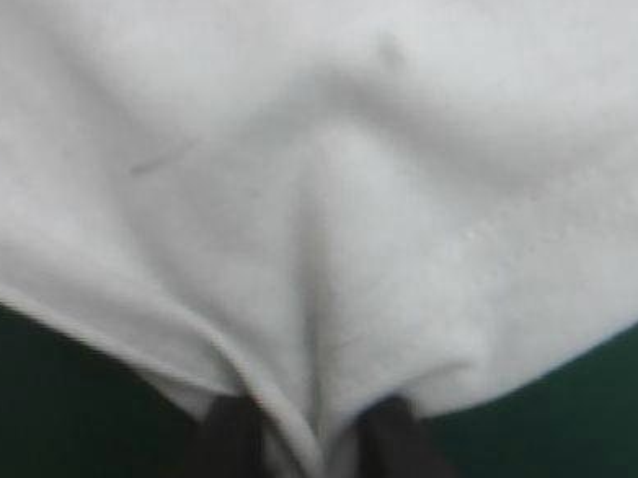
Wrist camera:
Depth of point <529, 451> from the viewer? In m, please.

Its depth is about 0.113 meters.

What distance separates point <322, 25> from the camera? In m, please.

Point <322, 25> sits about 0.101 meters away.

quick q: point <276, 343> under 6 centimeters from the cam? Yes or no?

No

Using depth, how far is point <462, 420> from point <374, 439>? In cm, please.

Looks like 1.7 centimeters.

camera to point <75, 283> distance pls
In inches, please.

That's 4.3 inches.

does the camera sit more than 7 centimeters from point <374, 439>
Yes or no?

Yes

